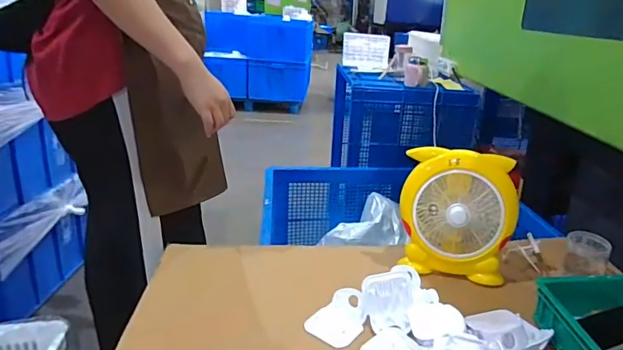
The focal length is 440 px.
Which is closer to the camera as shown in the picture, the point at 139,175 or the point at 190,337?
the point at 190,337

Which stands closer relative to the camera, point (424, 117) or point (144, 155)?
point (144, 155)

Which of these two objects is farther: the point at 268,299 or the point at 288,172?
the point at 288,172

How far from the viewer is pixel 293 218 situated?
1552 mm

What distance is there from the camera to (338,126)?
2.060 m

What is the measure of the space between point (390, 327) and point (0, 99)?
120.2cm

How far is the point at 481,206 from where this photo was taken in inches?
34.20

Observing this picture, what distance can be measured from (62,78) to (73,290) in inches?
41.23

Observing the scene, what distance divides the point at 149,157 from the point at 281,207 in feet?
2.121

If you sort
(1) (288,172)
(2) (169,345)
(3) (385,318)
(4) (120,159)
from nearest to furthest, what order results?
(2) (169,345) < (3) (385,318) < (4) (120,159) < (1) (288,172)

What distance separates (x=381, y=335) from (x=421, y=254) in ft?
0.760

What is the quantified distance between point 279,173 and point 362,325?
802 millimetres

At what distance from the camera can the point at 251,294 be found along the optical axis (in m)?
0.837

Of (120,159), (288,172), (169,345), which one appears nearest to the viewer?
(169,345)

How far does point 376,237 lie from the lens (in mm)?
1294

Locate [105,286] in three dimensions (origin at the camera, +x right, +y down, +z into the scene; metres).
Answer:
(-0.474, 0.261, 1.138)

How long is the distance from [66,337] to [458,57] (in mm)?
1607

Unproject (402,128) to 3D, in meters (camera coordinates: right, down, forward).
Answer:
(0.347, -0.177, 1.601)

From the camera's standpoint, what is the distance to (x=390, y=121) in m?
1.602

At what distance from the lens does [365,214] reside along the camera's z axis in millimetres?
1423

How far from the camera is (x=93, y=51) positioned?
0.870 metres

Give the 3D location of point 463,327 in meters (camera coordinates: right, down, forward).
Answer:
(0.250, 0.248, 0.704)

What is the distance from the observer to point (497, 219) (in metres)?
0.856
